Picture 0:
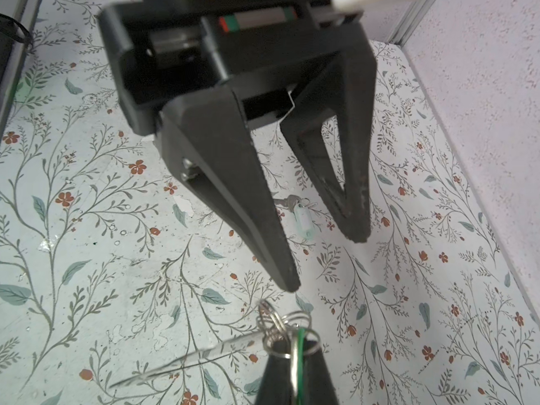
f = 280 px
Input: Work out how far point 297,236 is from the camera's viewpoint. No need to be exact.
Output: 14 inches
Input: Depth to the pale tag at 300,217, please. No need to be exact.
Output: 15 inches
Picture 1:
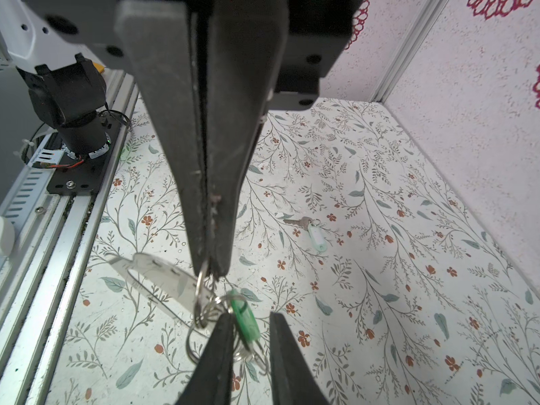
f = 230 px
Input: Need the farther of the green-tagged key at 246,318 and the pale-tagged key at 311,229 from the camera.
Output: the pale-tagged key
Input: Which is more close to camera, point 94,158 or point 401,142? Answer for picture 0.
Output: point 94,158
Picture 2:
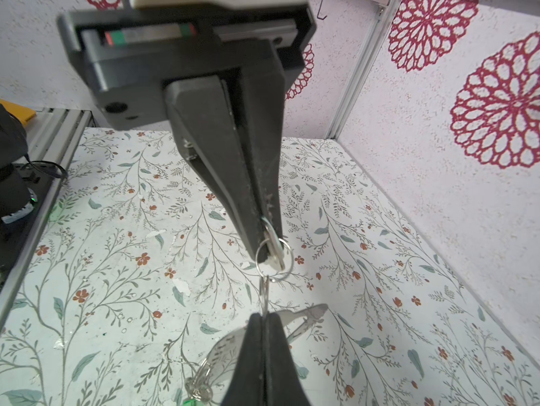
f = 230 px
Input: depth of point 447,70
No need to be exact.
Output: 20 inches
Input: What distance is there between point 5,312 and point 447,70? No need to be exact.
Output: 33 inches
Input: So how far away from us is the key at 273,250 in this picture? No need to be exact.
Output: 4 inches
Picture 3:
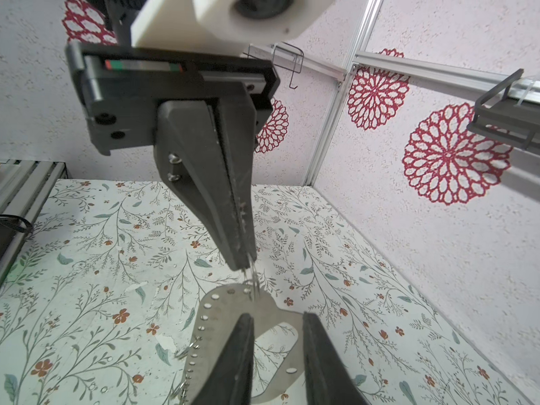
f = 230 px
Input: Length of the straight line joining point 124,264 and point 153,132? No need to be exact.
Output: 13 inches
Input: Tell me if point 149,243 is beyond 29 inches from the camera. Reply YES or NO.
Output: NO
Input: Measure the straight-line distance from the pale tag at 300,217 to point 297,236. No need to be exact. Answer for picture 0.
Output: 1 inch
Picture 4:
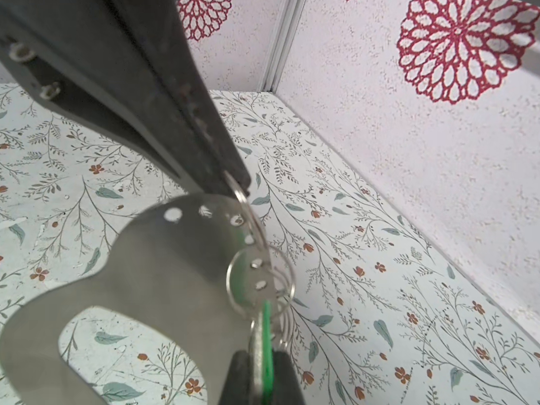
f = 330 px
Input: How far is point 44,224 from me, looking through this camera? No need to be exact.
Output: 14 inches
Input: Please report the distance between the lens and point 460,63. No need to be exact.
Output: 21 inches
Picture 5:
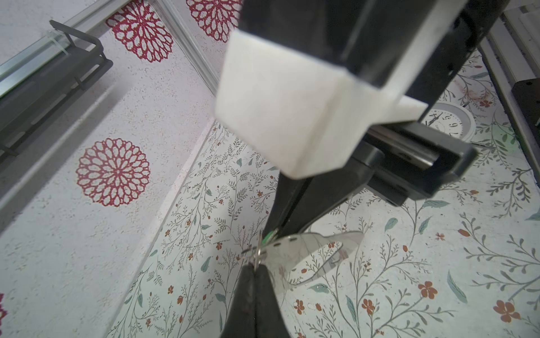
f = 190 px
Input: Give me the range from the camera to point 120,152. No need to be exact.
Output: 20 inches
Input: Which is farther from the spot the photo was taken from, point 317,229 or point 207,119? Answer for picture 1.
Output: point 317,229
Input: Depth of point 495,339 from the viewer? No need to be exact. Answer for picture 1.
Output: 14 inches
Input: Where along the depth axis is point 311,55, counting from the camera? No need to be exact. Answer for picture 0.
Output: 4 inches
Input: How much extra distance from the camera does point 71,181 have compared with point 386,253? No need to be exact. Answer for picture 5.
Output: 6 inches
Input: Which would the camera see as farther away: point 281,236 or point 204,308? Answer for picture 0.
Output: point 204,308
